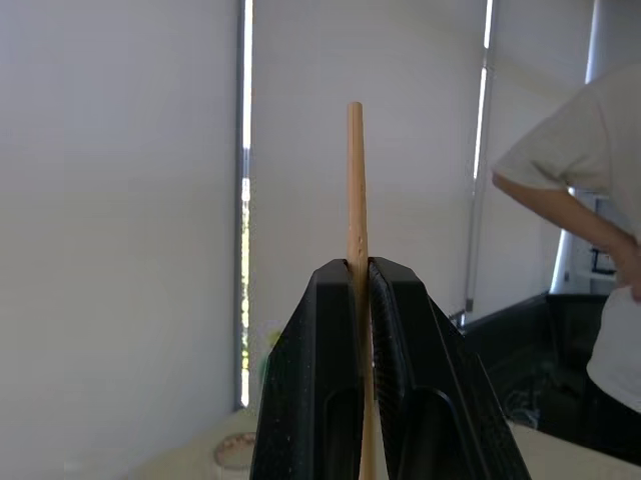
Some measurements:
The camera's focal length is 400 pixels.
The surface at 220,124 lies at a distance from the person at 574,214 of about 28.3in.
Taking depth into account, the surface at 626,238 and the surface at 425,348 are 36.2in apart.
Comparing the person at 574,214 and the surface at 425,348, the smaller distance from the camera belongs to the surface at 425,348.
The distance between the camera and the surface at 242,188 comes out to 31.0in.
